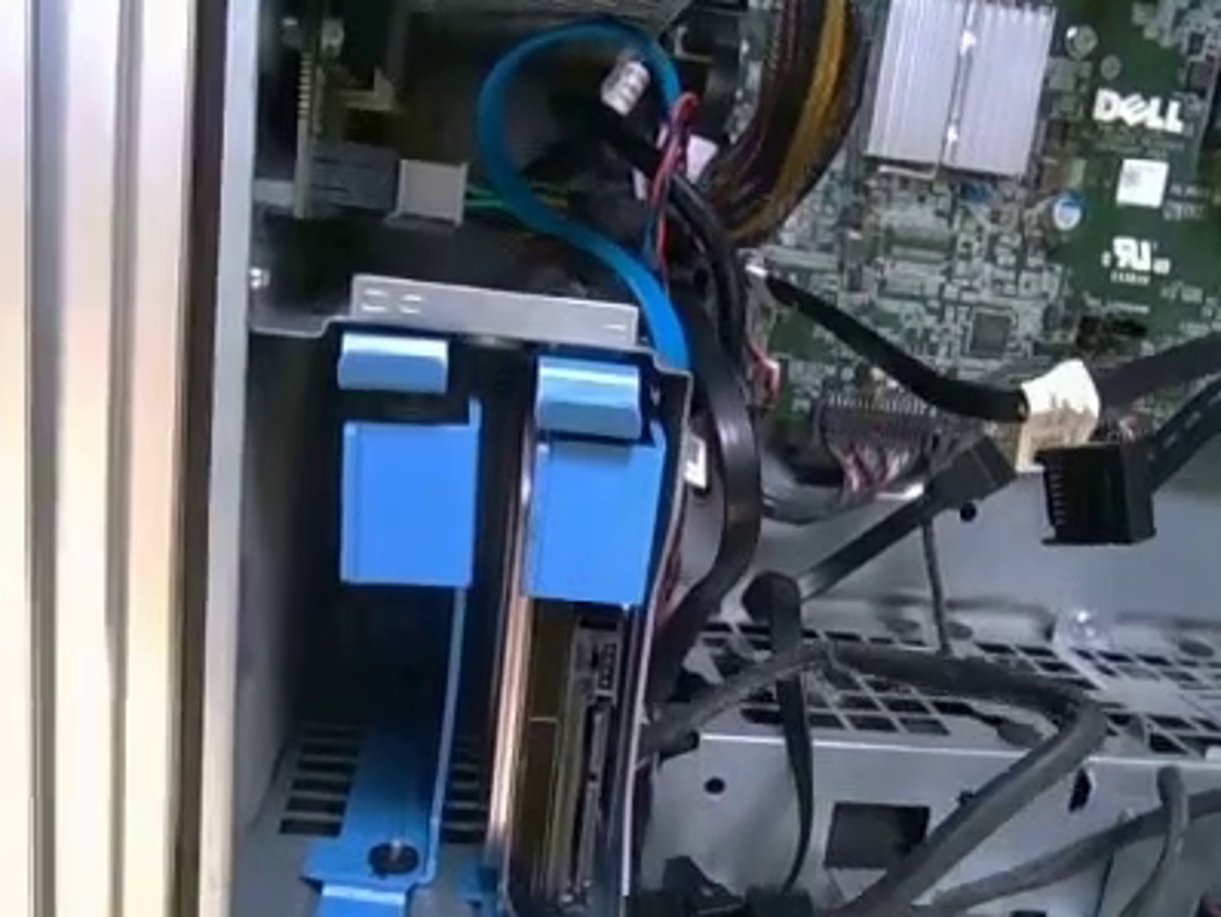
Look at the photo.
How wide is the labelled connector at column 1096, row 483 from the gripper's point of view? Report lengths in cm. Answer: About 1.5 cm.
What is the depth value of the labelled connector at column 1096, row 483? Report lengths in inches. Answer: About 6.5 in.
